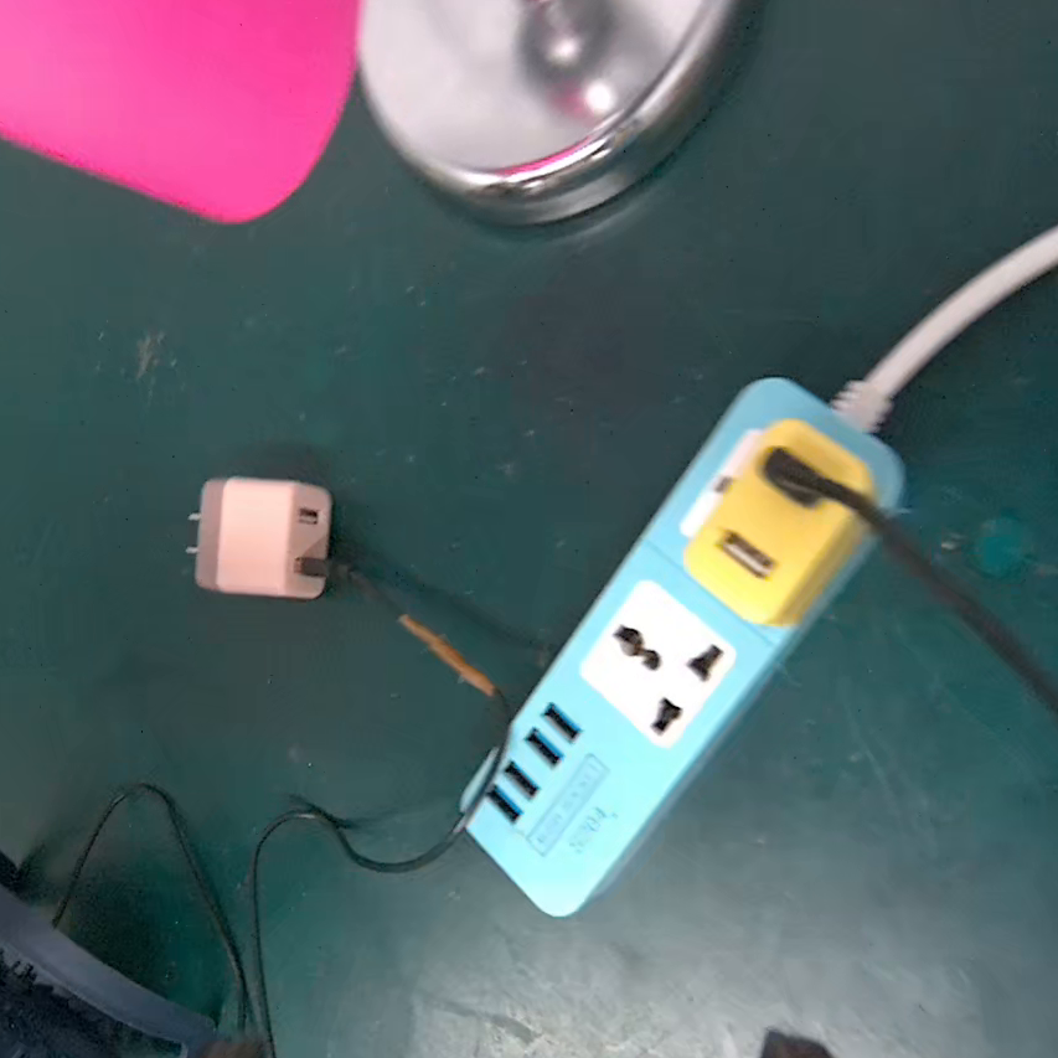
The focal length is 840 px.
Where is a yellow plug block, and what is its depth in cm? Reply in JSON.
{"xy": [767, 553], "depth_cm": 19.0}
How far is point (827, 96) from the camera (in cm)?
26.2
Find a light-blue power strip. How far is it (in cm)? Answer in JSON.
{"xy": [593, 770], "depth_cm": 25.3}
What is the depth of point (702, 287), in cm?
27.6
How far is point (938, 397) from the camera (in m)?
0.24
